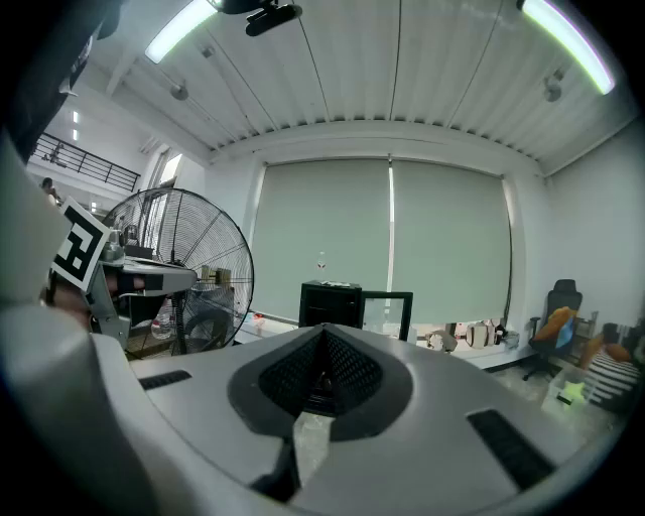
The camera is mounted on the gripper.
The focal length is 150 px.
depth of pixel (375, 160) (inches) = 68.1
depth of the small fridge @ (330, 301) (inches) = 39.7
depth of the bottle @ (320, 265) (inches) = 44.8
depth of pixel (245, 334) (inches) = 66.4
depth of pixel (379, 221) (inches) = 65.0
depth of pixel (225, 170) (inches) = 82.8
